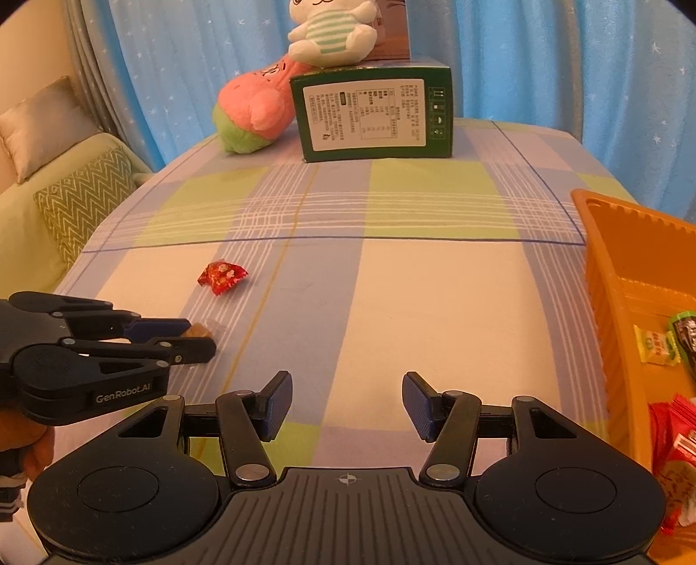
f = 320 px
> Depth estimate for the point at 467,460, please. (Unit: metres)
0.060 m
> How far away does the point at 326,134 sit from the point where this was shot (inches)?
15.4 in
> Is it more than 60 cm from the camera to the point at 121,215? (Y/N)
N
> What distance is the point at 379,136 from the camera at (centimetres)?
38.3 cm
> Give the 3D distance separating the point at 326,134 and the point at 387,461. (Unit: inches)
15.2 in
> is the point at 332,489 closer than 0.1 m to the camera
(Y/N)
Y
